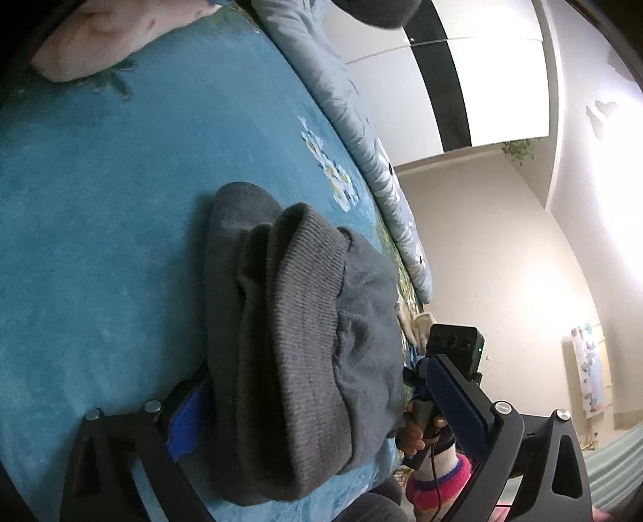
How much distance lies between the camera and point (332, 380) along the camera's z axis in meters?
0.102

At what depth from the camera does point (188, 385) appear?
84mm

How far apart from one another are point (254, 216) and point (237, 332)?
0.224 feet

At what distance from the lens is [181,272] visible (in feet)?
0.355

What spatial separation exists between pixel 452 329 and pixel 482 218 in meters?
2.816

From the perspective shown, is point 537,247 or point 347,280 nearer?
point 347,280

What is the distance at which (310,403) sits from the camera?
0.084 m

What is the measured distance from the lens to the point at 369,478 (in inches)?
9.64

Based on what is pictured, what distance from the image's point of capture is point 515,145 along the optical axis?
64.25 inches

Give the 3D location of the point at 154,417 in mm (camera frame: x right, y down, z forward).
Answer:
(-57, 45, 60)

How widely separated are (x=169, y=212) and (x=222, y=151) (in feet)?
0.255

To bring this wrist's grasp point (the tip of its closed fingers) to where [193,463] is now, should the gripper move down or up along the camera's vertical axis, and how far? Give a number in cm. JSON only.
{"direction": "down", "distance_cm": 4.5}

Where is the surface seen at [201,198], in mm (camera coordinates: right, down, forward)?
(-74, -51, 130)

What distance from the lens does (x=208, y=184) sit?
0.450ft

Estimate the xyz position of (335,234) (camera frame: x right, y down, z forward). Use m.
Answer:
(0.005, -0.024, 0.120)

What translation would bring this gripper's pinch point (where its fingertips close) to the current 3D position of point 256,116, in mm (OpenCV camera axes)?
(-71, -210, 79)

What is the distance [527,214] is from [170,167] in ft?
10.825

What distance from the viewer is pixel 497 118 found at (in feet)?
4.338

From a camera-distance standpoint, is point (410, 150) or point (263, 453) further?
point (410, 150)

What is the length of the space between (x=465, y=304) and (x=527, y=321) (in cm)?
68.5

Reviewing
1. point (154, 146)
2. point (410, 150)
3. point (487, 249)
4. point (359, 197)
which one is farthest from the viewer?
point (487, 249)

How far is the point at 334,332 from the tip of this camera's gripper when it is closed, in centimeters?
2.0

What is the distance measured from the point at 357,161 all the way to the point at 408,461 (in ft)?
2.178

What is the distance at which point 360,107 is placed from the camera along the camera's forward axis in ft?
1.967

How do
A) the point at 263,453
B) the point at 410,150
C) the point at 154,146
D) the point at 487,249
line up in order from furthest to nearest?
the point at 487,249 > the point at 410,150 > the point at 154,146 > the point at 263,453

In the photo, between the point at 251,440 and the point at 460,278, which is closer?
the point at 251,440

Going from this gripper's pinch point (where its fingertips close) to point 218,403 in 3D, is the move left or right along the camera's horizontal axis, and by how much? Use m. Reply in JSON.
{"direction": "left", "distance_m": 0.044}
